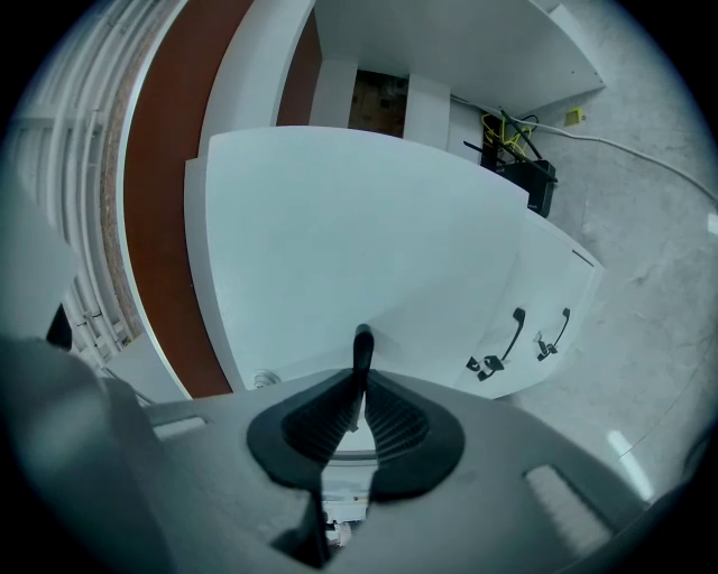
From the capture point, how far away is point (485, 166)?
0.477 m

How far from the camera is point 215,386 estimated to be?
0.567 ft

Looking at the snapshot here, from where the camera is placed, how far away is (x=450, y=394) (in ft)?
0.216

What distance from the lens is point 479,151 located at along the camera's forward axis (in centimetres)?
44.7

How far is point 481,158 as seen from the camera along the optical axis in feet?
1.528

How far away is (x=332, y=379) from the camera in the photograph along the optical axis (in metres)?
0.085

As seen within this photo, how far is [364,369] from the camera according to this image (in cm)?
9.4
